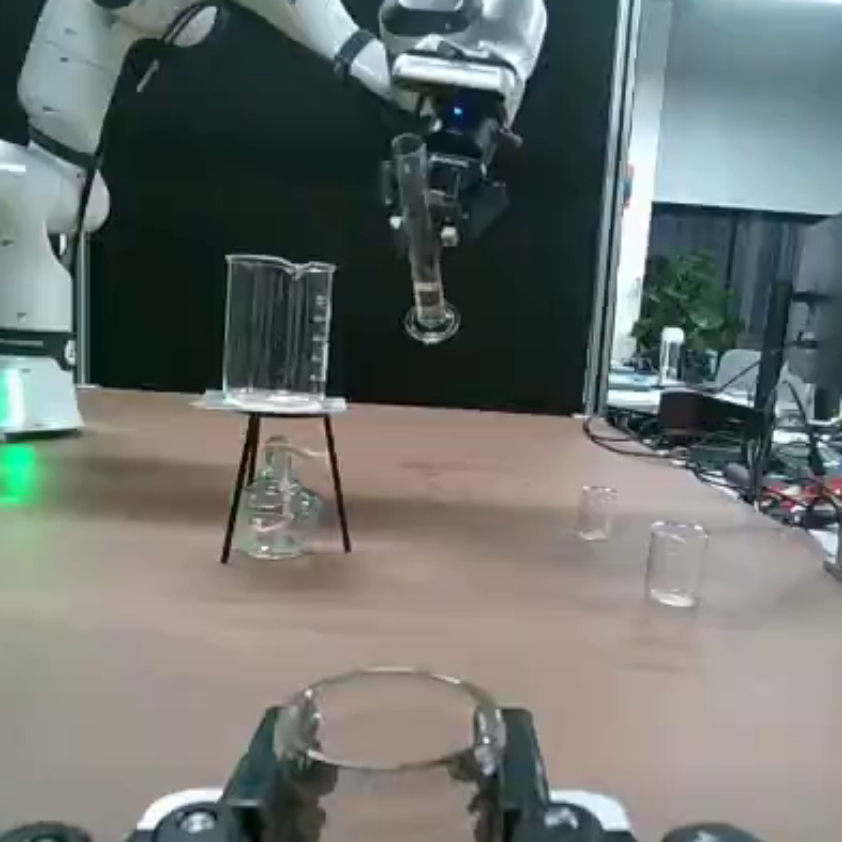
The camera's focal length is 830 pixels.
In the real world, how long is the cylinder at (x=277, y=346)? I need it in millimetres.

124 mm

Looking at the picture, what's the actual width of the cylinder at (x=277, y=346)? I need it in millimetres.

85 mm

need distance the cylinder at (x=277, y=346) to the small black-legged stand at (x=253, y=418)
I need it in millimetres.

69 mm

